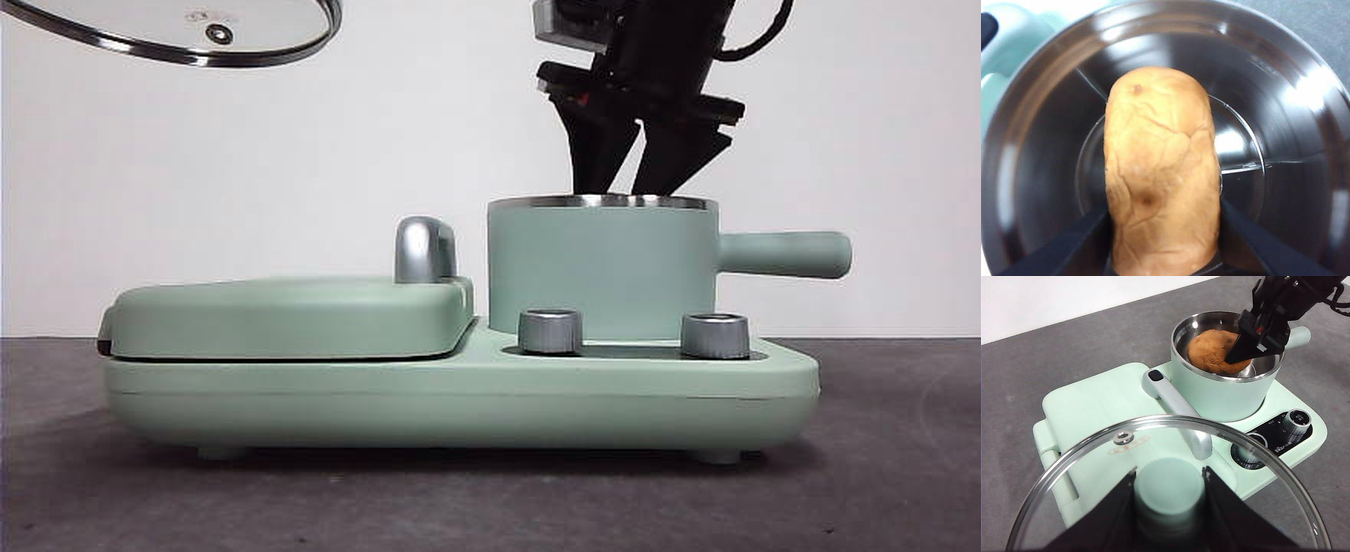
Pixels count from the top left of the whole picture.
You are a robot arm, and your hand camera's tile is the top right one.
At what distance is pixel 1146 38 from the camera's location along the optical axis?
0.130m

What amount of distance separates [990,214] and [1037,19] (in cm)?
10.1

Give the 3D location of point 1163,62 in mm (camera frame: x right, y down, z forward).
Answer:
(-1, -36, 139)

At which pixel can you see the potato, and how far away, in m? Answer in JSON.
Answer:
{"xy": [1158, 177], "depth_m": 0.105}

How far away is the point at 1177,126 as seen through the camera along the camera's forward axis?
110mm

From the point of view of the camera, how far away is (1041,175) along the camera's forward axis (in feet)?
0.455

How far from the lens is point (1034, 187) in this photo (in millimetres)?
135

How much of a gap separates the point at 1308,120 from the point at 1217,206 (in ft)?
0.192

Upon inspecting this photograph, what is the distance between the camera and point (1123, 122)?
0.111 metres

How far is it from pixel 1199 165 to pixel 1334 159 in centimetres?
5.9

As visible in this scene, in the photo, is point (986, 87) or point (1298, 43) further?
point (986, 87)

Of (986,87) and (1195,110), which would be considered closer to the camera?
(1195,110)

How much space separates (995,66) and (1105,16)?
2.62 inches

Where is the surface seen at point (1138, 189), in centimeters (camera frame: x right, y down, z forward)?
(-1.0, 1.9, 10.5)

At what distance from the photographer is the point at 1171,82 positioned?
0.118 metres

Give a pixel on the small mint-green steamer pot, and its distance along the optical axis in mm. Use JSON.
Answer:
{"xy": [1298, 146], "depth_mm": 137}

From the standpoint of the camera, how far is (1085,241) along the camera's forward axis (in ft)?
0.288

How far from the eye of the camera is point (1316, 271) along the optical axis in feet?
0.229

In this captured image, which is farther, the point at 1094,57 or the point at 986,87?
the point at 986,87
